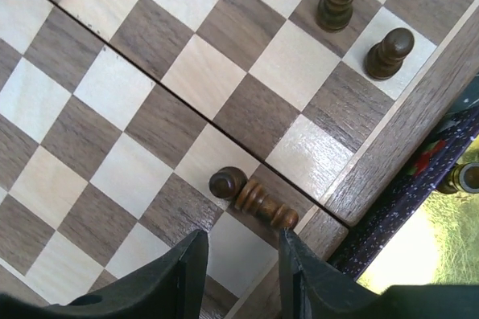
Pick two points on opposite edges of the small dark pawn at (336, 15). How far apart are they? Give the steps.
Actual size: about 1.6 cm
Endpoints: (315, 15), (351, 15)
Size in pixels = 351 - 315 = 36 px
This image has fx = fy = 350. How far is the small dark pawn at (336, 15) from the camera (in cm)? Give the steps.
Distance from the camera = focal length * actual size / size in pixels = 350 * 1.6 / 36 = 15.6 cm
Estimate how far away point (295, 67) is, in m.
0.158
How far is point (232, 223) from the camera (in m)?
0.164
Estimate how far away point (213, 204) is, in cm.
16.4
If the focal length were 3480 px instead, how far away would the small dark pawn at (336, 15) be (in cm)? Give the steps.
Distance from the camera = focal length * actual size / size in pixels = 3480 * 1.6 / 36 = 154.7 cm
